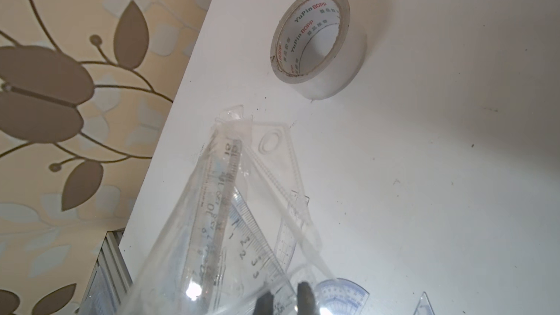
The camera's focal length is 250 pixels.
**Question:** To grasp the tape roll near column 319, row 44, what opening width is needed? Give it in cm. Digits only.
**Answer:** 10.1

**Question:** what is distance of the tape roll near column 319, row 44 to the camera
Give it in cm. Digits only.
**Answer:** 30.4

